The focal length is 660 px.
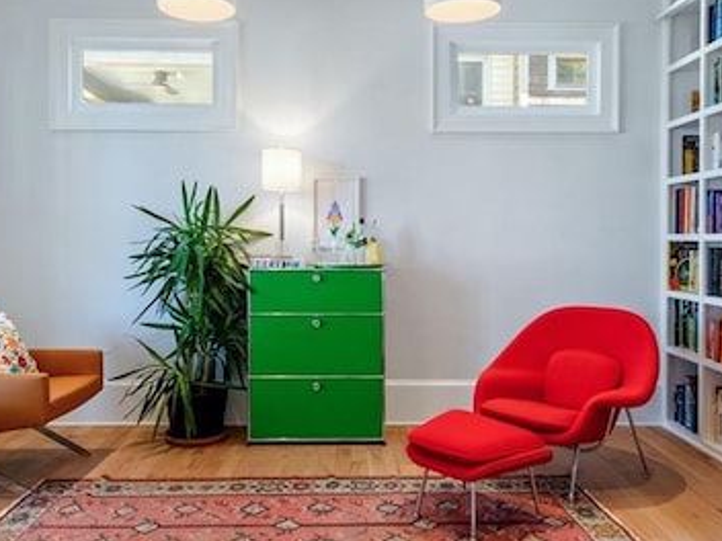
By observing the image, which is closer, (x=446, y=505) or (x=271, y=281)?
(x=446, y=505)

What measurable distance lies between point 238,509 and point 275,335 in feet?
3.59

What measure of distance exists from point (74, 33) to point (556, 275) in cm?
347

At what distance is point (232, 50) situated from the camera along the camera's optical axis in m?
4.15

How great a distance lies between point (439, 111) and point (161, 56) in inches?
72.7

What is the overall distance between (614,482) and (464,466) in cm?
109

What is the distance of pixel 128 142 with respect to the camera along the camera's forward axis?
13.6ft

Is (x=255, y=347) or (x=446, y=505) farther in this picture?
(x=255, y=347)

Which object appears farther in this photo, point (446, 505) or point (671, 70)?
point (671, 70)

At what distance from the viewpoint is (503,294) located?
14.2 ft

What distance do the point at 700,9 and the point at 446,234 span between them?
199cm

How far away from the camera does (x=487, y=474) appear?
2641 mm

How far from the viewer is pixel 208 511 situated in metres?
2.88

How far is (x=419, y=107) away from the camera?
13.9 ft

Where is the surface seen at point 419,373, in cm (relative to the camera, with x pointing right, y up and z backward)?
(37, -67, -431)

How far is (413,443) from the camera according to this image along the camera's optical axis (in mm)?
2811

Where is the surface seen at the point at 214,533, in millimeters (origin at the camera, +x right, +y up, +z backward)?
(-599, -1067, -2662)

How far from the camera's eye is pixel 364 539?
2613 mm

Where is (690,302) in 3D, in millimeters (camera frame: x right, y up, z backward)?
(1982, -189, -4066)

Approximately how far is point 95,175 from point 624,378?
333cm

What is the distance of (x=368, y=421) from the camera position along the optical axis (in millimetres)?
3786
